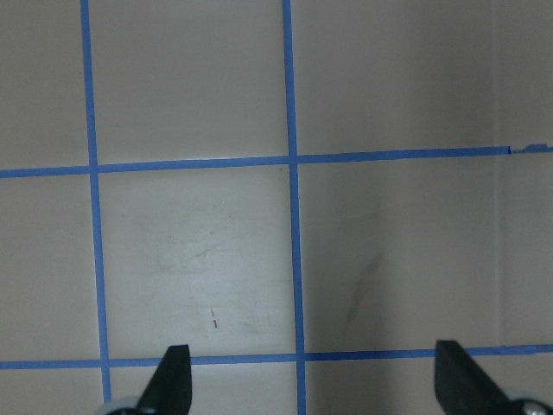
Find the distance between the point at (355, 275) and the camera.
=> 482 millimeters or so.
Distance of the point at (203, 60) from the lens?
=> 475 millimeters, roughly.
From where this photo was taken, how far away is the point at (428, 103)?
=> Its depth is about 470 millimeters.
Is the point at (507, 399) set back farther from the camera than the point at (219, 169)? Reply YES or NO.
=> NO
